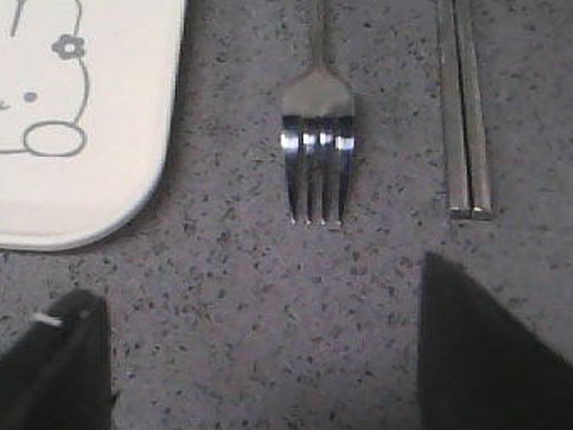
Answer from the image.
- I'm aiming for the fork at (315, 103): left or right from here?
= right
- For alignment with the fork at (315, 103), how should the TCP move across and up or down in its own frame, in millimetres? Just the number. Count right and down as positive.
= 17, 21
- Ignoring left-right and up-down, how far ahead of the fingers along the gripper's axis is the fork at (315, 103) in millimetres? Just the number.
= 161
